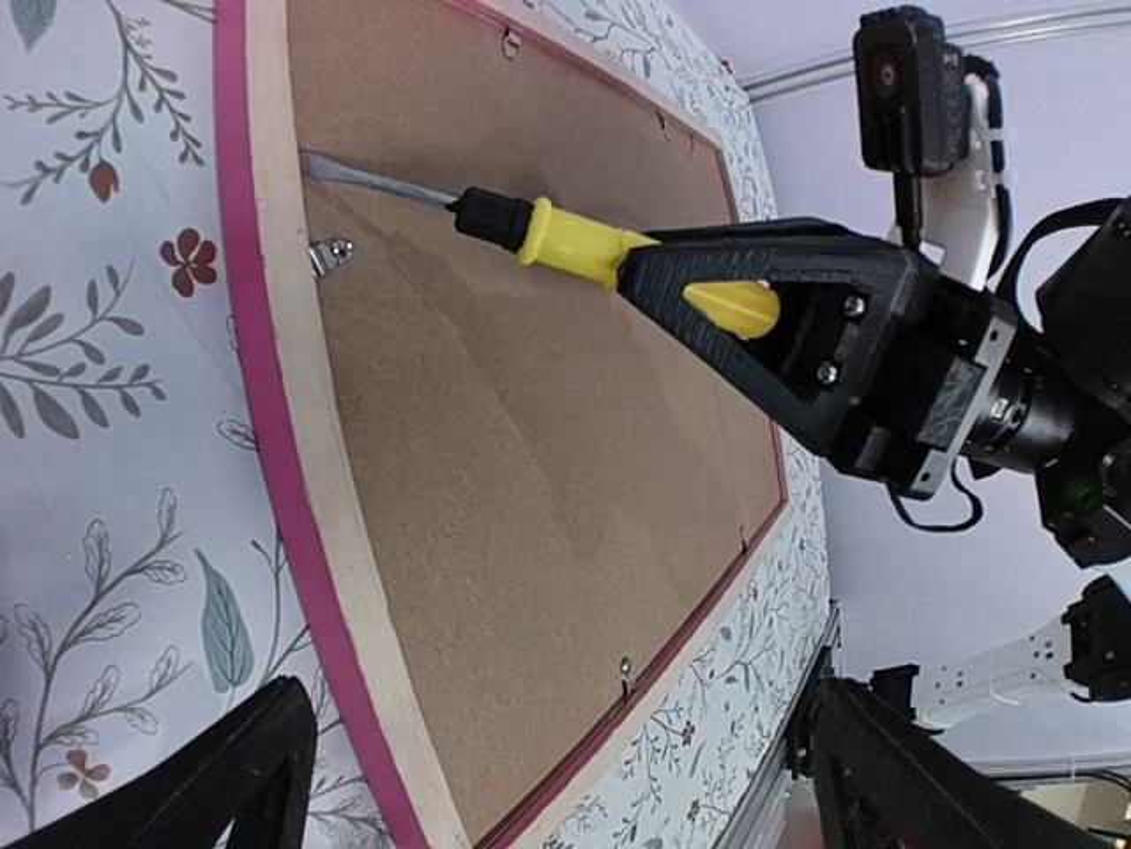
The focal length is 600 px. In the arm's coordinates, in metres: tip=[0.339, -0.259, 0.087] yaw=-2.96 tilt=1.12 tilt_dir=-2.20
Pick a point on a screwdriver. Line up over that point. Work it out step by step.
Screwdriver: pixel (552, 237)
Where the gripper would land: (297, 653)
Gap right in the image ≈ 0.029 m
Gap up in the image ≈ 0.110 m
Image right, in the arm's axes = (cos(yaw), sin(yaw)) = (cos(-2.96), sin(-2.96)) = (-0.984, -0.181)
Image up, in the arm's axes = (-sin(yaw), cos(yaw)) = (0.181, -0.984)
Move = gap right * image right + gap up * image up = 0.029 * (-0.984, -0.181) + 0.110 * (0.181, -0.984) = (-0.009, -0.113) m
Goal = tip + move = (0.339, -0.259) + (-0.009, -0.113) = (0.330, -0.372) m
Distance to move = sqrt((-0.009)^2 + (-0.113)^2) = 0.113 m
Already lined up (within 0.02 m)? 0.113 >= 0.02, so no
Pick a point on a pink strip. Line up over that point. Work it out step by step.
Pink strip: pixel (265, 388)
Where the gripper would land: (297, 653)
Gap right in the image ≈ -0.018 m
Gap up in the image ≈ 0.066 m
Image right, in the arm's axes = (cos(yaw), sin(yaw)) = (cos(-2.96), sin(-2.96)) = (-0.984, -0.181)
Image up, in the arm's axes = (-sin(yaw), cos(yaw)) = (0.181, -0.984)
Move = gap right * image right + gap up * image up = -0.018 * (-0.984, -0.181) + 0.066 * (0.181, -0.984) = (0.030, -0.062) m
Goal = tip + move = (0.339, -0.259) + (0.030, -0.062) = (0.369, -0.321) m
Distance to move = sqrt(0.030^2 + (-0.062)^2) = 0.069 m
Already lined up (within 0.02 m)? 0.069 >= 0.02, so no
